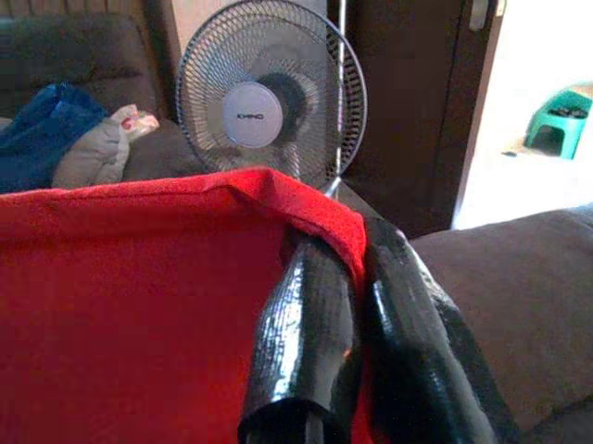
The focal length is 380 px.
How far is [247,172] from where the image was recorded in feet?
0.281

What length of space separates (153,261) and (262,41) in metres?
0.598

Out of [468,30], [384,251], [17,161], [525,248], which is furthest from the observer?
[468,30]

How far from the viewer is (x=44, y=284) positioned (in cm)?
11.8

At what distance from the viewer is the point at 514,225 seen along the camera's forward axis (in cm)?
60.7

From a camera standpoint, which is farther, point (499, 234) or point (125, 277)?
point (499, 234)

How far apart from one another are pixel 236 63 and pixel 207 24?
0.248 feet

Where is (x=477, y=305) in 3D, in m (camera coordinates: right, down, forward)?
(0.221, 0.108, 0.460)

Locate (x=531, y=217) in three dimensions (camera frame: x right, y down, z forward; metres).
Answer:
(0.398, 0.001, 0.636)

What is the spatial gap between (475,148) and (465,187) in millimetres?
130

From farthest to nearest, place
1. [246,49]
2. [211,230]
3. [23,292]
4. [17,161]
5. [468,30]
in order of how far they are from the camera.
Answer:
[468,30]
[17,161]
[246,49]
[23,292]
[211,230]

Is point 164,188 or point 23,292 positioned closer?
point 164,188

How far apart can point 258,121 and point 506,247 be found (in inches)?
16.37

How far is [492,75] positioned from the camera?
3.564 feet

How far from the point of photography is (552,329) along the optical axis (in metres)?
0.460

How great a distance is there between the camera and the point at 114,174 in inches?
36.68

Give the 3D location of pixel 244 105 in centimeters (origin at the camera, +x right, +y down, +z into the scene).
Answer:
(-8.2, -17.4, 58.3)

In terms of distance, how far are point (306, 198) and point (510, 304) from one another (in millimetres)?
482

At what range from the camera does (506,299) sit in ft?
1.548

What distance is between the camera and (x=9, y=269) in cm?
11.6

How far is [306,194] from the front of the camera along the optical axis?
0.082 meters

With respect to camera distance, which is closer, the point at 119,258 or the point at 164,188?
the point at 164,188
